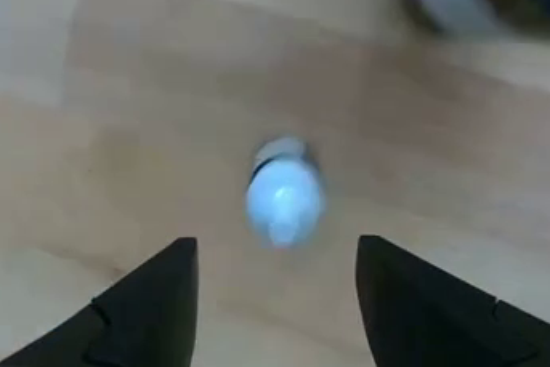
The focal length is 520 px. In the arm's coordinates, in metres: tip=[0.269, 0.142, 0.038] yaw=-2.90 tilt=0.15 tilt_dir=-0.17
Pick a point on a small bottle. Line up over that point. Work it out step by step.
Small bottle: at (286, 193)
Going straight down, the gripper lands at: (292, 251)
Offset right in the image ≈ -0.002 m
Offset up in the image ≈ 0.013 m
Image right, in the arm's axes = (cos(yaw), sin(yaw)) = (cos(-2.90), sin(-2.90)) = (-0.971, -0.239)
Image up, in the arm's axes = (-sin(yaw), cos(yaw)) = (0.239, -0.971)
Move = offset right · image right + offset up · image up = -0.002 · (-0.971, -0.239) + 0.013 · (0.239, -0.971) = (0.005, -0.012) m
New position = tip + move = (0.269, 0.142) + (0.005, -0.012) = (0.274, 0.130) m
Length of the move = √(0.005² + (-0.012)²) = 0.013 m
Lined up to begin with (within 0.02 m)? 0.013 < 0.02, so yes
